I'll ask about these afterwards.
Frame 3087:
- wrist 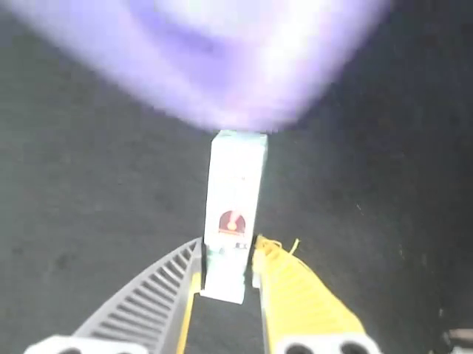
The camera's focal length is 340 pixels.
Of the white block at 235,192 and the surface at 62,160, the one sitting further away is the surface at 62,160.
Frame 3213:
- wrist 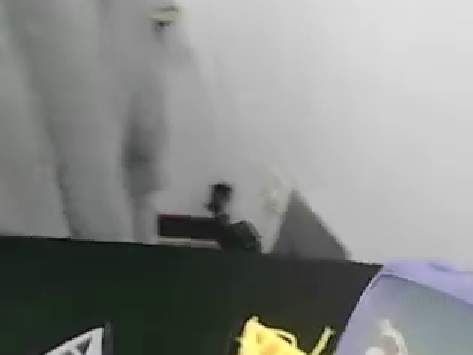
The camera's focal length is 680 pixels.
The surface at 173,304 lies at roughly 46.5 centimetres from the camera.
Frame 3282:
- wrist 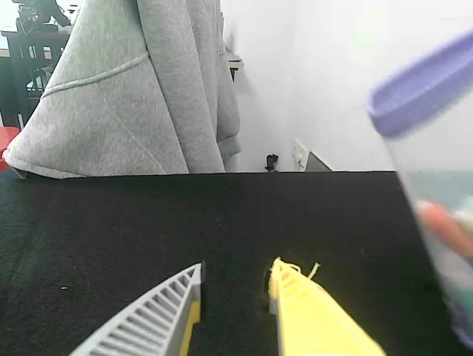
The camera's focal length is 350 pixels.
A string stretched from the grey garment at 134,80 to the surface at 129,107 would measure 3.5 centimetres.
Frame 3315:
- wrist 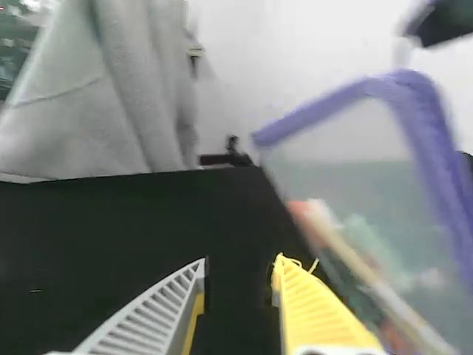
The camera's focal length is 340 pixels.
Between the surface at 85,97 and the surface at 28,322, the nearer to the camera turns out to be the surface at 28,322.
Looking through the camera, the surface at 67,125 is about 46.6 centimetres away.
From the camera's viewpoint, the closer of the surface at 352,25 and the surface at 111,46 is the surface at 111,46.
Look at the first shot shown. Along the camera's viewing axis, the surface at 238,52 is 19.0 centimetres out.
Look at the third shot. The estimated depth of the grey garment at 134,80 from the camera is 44.2 centimetres.
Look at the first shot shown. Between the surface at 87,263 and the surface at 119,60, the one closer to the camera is the surface at 119,60.
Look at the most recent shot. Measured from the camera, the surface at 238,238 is 39.5 centimetres away.
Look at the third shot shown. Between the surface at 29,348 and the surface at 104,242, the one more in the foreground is the surface at 29,348.
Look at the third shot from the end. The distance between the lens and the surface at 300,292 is 51.4 centimetres.
